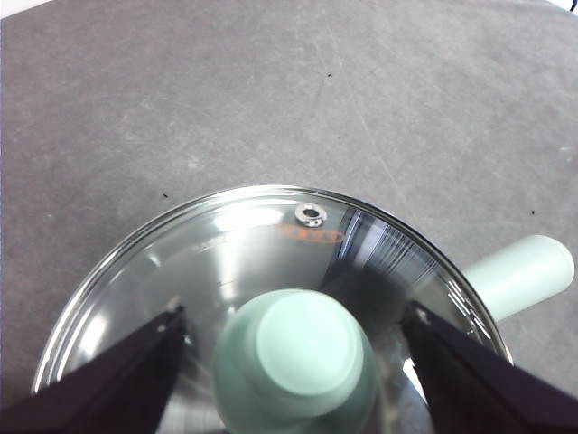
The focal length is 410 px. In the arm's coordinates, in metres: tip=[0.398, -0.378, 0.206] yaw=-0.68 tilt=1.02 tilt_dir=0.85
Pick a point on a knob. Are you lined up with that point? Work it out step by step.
Knob: pixel (302, 353)
Going straight down, the gripper lands at: (299, 316)
Gap right in the image ~ 0.000 m
Gap up in the image ~ -0.016 m
Image right, in the arm's axes = (cos(yaw), sin(yaw)) = (cos(-0.68), sin(-0.68)) = (0.778, -0.629)
Image up, in the arm's axes = (-sin(yaw), cos(yaw)) = (0.629, 0.778)
Move = gap right * image right + gap up * image up = 0.000 * (0.778, -0.629) + (-0.016) * (0.629, 0.778) = (-0.010, -0.012) m
Target = tip + move = (0.398, -0.378) + (-0.010, -0.012) = (0.388, -0.390) m
Distance to move = sqrt((-0.010)**2 + (-0.012)**2) = 0.016 m
Lined up (within 0.02 m)? 0.016 < 0.02, so yes
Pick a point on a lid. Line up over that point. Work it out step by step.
Lid: pixel (271, 244)
Going straight down, the gripper lands at: (299, 316)
Gap right in the image ~ -0.009 m
Gap up in the image ~ 0.040 m
Image right, in the arm's axes = (cos(yaw), sin(yaw)) = (cos(-0.68), sin(-0.68)) = (0.778, -0.629)
Image up, in the arm's axes = (-sin(yaw), cos(yaw)) = (0.629, 0.778)
Move = gap right * image right + gap up * image up = -0.009 * (0.778, -0.629) + 0.040 * (0.629, 0.778) = (0.018, 0.037) m
Target = tip + move = (0.398, -0.378) + (0.018, 0.037) = (0.416, -0.341) m
Distance to move = sqrt(0.018**2 + 0.037**2) = 0.041 m
Lined up before moving (within 0.02 m)? 0.041 >= 0.02, so no
